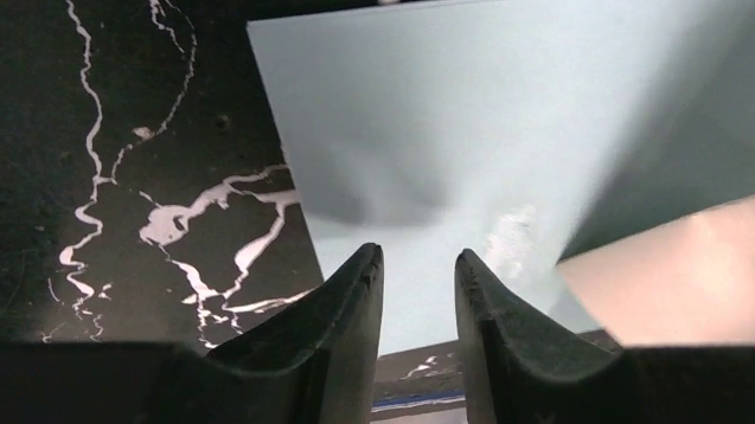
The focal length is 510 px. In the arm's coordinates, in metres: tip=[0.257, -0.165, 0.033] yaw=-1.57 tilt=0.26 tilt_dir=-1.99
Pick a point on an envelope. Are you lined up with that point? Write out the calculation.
Envelope: at (512, 124)
Going straight down, the gripper lands at: (405, 210)
Error right in the image ≈ 0.030 m
Error up in the image ≈ 0.033 m
Image right, in the arm's axes = (cos(yaw), sin(yaw)) = (cos(-1.57), sin(-1.57)) = (0.001, -1.000)
Image up, in the arm's axes = (-sin(yaw), cos(yaw)) = (1.000, 0.001)
Move = error right × image right + error up × image up = 0.030 × (0.001, -1.000) + 0.033 × (1.000, 0.001) = (0.033, -0.030) m
New position = tip + move = (0.257, -0.165) + (0.033, -0.030) = (0.290, -0.195) m
Distance to move = √(0.033² + (-0.030)²) = 0.045 m
Lined up (within 0.02 m)? 0.045 ≥ 0.02, so no
